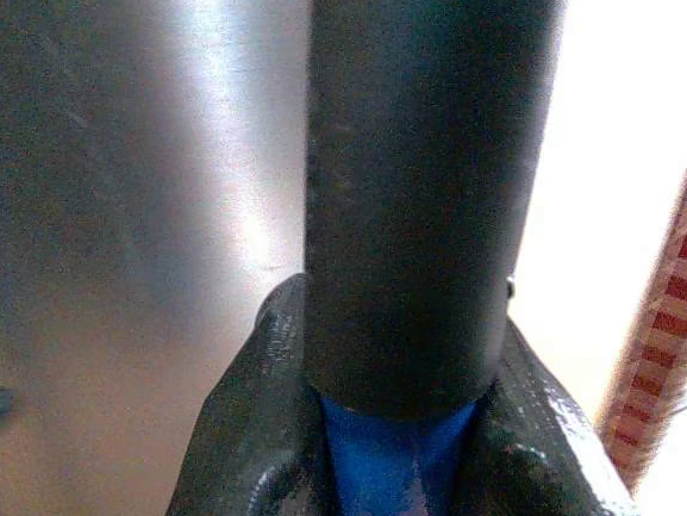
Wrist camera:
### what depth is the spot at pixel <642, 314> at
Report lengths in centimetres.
58.2

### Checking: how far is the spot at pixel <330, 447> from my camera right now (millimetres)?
63

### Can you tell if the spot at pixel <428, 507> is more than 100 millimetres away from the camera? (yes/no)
No

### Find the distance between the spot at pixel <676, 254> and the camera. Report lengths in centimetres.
53.1

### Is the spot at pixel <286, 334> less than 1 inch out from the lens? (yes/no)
No

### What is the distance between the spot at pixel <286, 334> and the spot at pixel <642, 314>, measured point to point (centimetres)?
63.2

